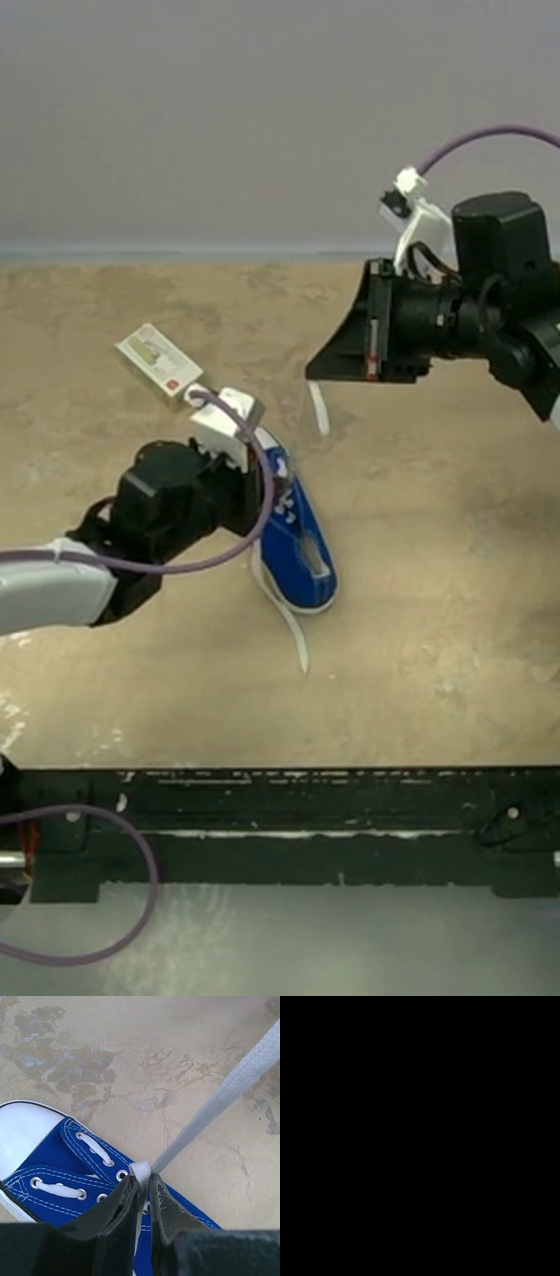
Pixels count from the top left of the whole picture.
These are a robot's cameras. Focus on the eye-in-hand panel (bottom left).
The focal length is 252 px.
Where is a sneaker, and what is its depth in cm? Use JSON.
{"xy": [51, 1150], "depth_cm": 19.5}
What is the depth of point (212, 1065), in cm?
34.0
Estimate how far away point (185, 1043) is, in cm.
34.2
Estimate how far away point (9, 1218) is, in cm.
20.6
